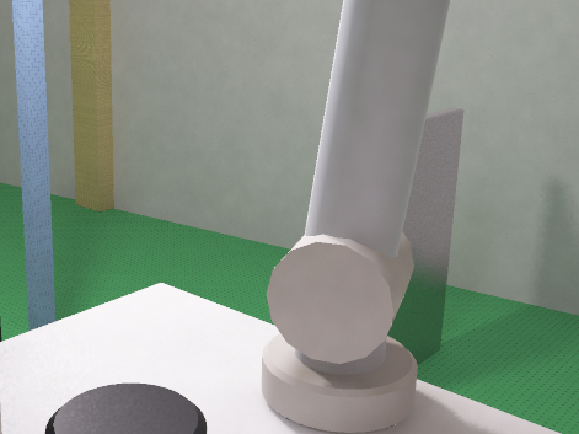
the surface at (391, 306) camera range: 0.53 metres.
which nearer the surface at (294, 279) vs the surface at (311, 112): The surface at (294, 279).
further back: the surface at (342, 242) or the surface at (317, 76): The surface at (317, 76).
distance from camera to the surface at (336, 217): 0.54 metres.
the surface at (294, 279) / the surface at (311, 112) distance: 2.45 metres.
